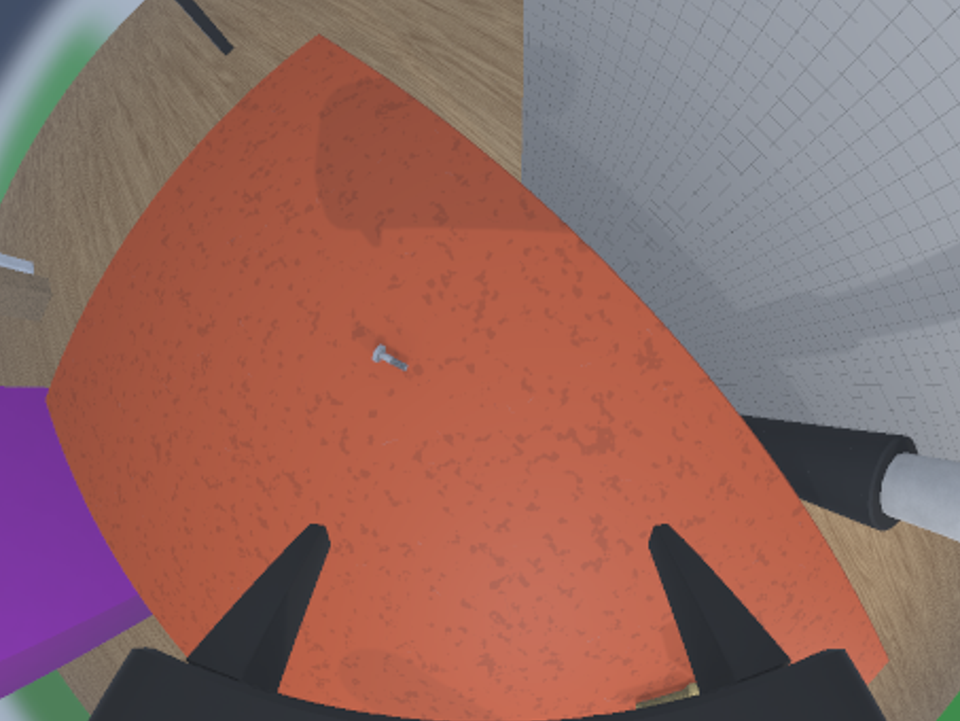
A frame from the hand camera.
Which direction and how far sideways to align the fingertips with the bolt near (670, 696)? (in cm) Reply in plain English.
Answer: For the fingers to line up with the bolt near (670, 696), the hand should shift 16 cm right.
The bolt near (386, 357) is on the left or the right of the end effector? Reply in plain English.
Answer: Relative to the gripper, the bolt near (386, 357) is on the left.
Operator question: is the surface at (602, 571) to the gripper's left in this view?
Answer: No
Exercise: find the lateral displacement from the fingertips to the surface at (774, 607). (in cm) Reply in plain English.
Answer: Compared with the fingertips, the surface at (774, 607) sits off to the side by 25 cm right.
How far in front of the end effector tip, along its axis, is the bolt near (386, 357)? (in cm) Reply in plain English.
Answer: Moving straight along its axis, the tool tip reaches the level of the bolt near (386, 357) after 16 cm.
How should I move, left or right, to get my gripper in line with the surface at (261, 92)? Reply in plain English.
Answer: The side of the gripper that the surface at (261, 92) is on is the left.
